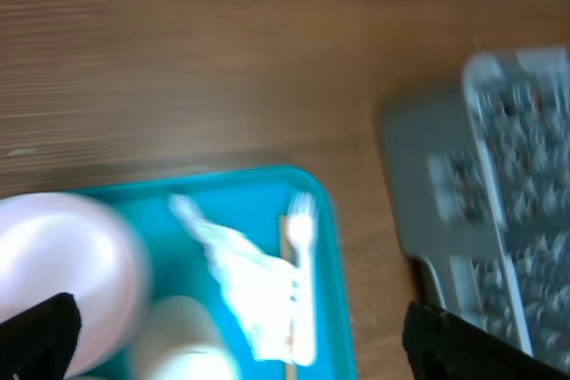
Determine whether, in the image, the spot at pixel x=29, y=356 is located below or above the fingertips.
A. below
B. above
A. below
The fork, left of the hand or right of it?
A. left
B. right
B. right
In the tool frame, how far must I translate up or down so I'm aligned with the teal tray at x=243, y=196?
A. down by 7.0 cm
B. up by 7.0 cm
A. down by 7.0 cm
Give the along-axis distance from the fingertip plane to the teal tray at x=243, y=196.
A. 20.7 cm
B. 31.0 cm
A. 20.7 cm
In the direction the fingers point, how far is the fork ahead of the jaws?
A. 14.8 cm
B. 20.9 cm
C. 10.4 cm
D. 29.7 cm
B. 20.9 cm
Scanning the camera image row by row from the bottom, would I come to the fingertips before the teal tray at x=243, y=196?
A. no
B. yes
B. yes
